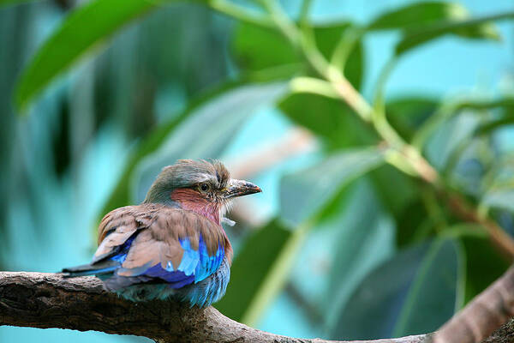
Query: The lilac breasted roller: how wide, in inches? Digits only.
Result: 3.0
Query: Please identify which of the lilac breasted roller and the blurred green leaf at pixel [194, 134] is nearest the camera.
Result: lilac breasted roller
